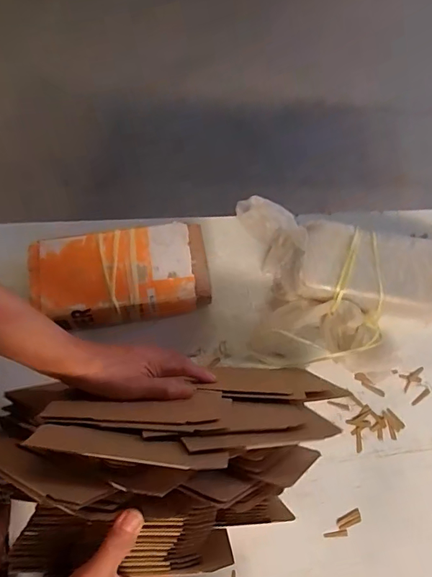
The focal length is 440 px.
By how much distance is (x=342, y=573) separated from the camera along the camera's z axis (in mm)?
524

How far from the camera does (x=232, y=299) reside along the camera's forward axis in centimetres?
65.1

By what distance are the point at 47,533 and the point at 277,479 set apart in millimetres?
208

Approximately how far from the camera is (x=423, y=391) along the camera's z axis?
1.992 ft

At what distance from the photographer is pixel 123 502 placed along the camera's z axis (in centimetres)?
34.2

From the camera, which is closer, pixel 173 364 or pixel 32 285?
pixel 173 364

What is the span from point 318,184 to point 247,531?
1.30 m

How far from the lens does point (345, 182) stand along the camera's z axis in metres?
1.58

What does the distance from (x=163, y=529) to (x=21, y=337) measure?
0.706 ft

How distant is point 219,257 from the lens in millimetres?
695

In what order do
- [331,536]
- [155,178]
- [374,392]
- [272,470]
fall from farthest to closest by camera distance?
1. [155,178]
2. [374,392]
3. [331,536]
4. [272,470]

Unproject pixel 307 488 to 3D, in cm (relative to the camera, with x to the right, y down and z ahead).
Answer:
(12.5, 27.2, 56.0)

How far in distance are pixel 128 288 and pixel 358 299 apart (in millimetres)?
318

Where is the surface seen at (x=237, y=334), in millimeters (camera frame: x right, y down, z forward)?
(33, 71, 635)

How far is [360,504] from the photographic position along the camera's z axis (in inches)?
21.82

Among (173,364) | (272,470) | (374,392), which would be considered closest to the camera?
(272,470)

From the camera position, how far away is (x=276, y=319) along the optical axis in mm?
633

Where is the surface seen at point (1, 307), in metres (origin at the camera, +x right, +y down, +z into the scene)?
(-0.192, 0.019, 0.396)

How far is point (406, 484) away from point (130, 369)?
1.356 feet

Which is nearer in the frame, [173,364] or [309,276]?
[173,364]

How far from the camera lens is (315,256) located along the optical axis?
2.028ft

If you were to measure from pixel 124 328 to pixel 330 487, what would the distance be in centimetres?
36.2

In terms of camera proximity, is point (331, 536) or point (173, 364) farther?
point (331, 536)
